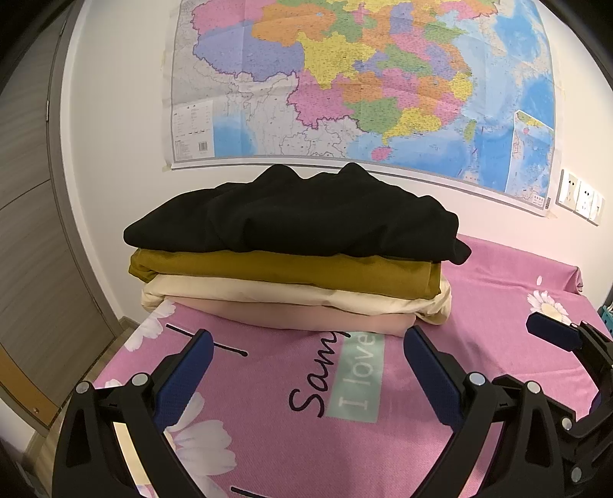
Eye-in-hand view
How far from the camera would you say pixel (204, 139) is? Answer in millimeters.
458 mm
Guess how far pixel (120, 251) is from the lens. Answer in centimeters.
77.4 cm
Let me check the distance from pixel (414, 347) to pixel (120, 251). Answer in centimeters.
108.4 cm
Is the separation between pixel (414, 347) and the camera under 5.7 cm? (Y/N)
N
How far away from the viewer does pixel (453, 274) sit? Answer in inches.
14.5 in
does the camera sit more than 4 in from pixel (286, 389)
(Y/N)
Y
